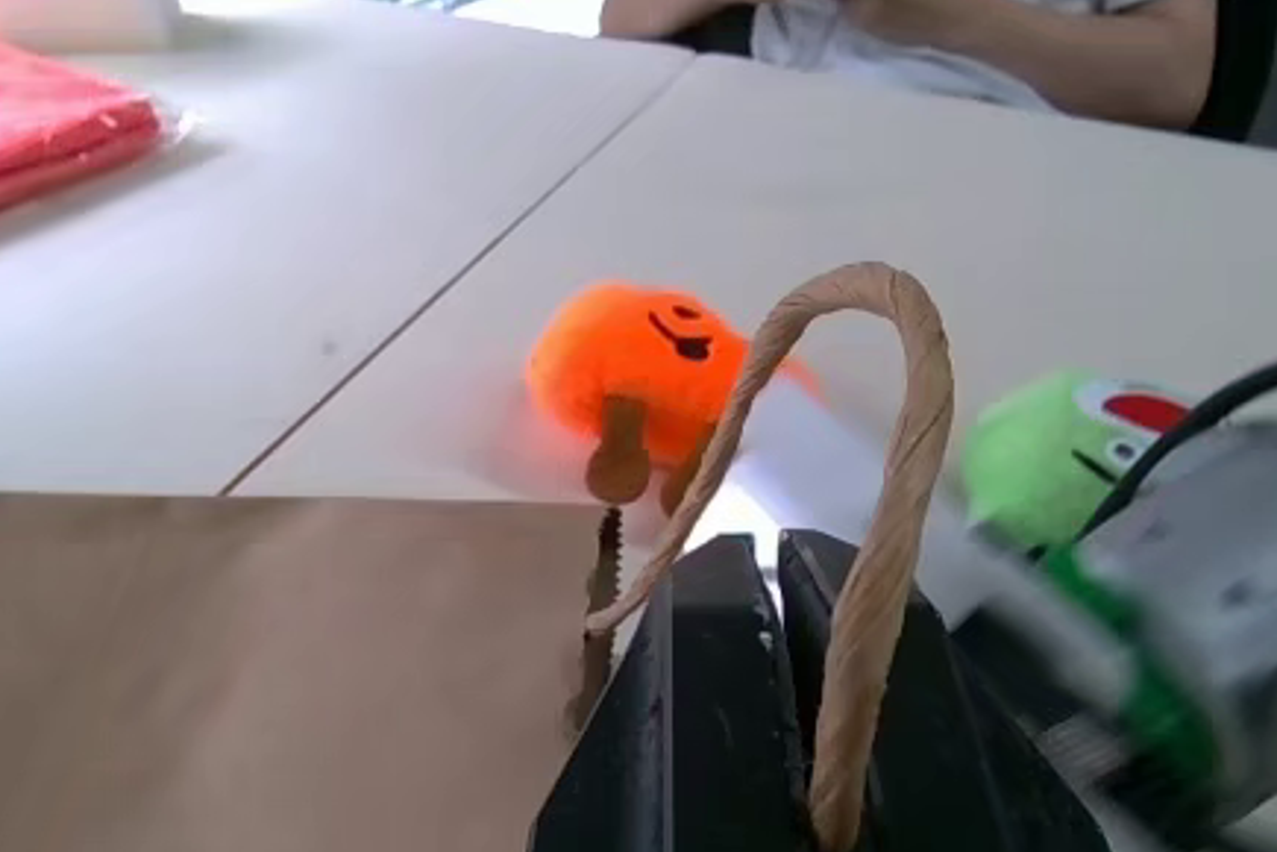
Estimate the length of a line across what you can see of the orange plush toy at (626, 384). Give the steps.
True span ≈ 6.2 cm
Opposite edges: (585, 473), (670, 292)
Span in the image = √((670 - 585)² + (473 - 292)²) = 200 px
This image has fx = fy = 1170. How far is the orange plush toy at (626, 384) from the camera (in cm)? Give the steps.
Depth = focal length × true span / span in the image = 1170 × 6.2 / 200 = 36.3 cm
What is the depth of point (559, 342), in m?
0.361
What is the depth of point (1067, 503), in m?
0.311
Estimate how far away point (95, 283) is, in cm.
45.9
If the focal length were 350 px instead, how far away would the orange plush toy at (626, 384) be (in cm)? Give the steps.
Depth = focal length × true span / span in the image = 350 × 6.2 / 200 = 10.8 cm
